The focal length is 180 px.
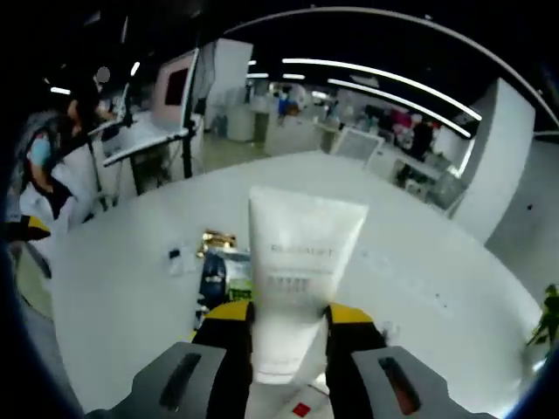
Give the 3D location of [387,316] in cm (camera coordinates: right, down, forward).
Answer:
(15.7, 15.9, 23.9)

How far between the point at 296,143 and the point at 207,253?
2.48 metres

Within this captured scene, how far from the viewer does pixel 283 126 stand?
247.7 cm

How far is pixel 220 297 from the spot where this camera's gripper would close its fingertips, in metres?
0.15

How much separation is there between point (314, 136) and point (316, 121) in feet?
0.71

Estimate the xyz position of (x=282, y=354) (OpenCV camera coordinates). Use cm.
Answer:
(-0.5, 9.8, 10.7)

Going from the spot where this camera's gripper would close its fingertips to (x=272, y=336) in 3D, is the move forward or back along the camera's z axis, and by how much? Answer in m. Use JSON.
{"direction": "back", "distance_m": 0.026}

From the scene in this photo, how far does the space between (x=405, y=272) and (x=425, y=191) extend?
1818 mm

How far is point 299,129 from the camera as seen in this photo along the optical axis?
2.35 metres

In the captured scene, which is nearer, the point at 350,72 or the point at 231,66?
the point at 231,66

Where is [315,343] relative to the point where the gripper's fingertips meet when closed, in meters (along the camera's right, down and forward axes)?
(0.022, 0.106, 0.069)

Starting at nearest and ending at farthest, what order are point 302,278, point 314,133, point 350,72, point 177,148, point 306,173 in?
point 302,278 < point 306,173 < point 177,148 < point 314,133 < point 350,72

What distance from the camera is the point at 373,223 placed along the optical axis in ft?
1.51

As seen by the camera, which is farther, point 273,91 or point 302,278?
point 273,91

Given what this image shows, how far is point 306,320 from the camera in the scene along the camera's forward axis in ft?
0.33

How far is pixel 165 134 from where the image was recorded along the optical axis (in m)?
0.38

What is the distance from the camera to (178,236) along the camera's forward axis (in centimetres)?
29.7

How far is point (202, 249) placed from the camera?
28.5cm

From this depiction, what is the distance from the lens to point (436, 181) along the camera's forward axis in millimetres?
1539

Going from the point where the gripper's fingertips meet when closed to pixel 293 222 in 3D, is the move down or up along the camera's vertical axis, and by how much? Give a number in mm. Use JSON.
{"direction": "up", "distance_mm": 53}

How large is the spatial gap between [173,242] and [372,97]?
192.67 inches

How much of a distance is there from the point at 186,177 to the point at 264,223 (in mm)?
708

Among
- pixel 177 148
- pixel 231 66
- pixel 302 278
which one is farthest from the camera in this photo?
pixel 231 66

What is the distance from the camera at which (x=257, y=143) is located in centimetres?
331.1

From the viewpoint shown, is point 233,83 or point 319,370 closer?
point 319,370

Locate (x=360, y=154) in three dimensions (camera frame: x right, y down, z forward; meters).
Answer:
(0.647, -0.590, 1.553)

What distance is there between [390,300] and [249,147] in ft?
10.80
